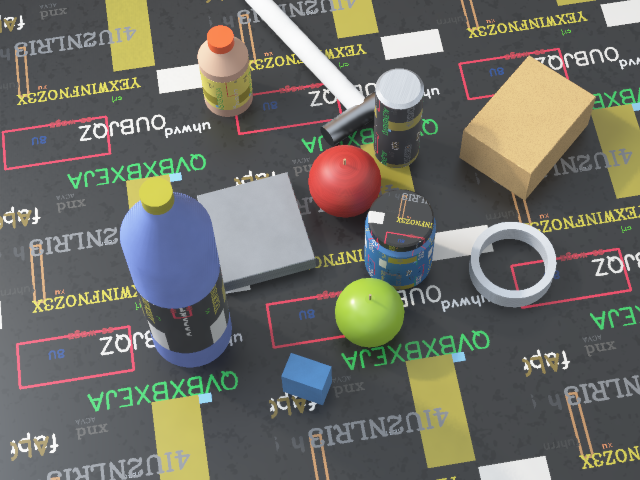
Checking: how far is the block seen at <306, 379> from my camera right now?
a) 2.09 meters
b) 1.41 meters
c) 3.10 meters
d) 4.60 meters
b
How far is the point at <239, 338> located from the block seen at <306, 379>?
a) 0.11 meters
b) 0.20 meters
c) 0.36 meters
a
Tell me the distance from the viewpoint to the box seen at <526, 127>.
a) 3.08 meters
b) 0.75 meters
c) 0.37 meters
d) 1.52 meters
d
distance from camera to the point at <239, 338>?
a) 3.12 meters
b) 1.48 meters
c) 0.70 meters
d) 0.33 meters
b
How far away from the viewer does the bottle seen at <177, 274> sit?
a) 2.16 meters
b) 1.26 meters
b
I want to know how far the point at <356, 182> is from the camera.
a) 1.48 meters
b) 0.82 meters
a
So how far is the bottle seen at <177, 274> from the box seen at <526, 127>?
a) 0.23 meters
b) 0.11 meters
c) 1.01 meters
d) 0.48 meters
d
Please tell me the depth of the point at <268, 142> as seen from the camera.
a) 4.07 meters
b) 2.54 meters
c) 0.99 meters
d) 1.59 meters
d
